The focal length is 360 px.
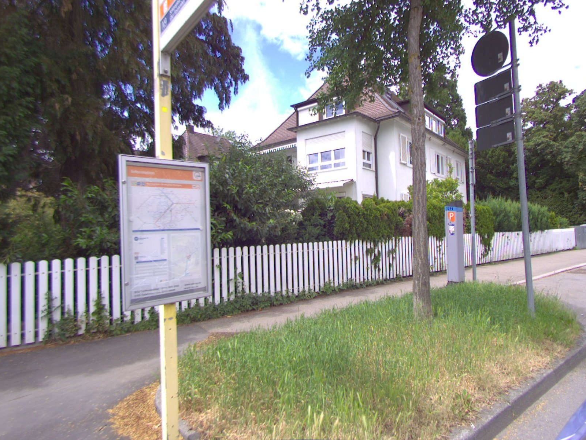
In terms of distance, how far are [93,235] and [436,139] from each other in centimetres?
2138

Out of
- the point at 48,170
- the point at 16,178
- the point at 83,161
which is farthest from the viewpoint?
the point at 48,170

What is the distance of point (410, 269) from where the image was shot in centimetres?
956

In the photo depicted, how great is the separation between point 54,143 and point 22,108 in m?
1.05

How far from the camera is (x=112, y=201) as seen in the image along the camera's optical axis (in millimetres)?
6321

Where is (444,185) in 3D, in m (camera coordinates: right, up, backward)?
(5.87, 1.28, -13.86)

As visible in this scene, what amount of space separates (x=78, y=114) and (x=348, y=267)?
5.99 m

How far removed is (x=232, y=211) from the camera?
698 cm

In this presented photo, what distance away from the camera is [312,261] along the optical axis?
7.53 meters

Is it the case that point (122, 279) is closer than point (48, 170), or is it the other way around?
point (122, 279)

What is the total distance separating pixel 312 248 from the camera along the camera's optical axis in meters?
7.55

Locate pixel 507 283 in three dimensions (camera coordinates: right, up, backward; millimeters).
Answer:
(5114, -1446, -8466)

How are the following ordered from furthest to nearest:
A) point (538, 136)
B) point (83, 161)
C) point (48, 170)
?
point (538, 136), point (48, 170), point (83, 161)

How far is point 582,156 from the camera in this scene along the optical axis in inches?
1023

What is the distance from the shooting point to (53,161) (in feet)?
26.2

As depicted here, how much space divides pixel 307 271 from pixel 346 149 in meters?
10.8

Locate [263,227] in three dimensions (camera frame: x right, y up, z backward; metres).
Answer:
(-0.55, -0.13, -6.77)

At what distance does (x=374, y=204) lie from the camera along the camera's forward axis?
9.88 m

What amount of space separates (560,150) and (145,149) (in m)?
26.7

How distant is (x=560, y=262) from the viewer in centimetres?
1205

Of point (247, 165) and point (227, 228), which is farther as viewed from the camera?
point (247, 165)

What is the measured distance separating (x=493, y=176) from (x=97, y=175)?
91.9 feet

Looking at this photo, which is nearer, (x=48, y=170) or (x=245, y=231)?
(x=245, y=231)
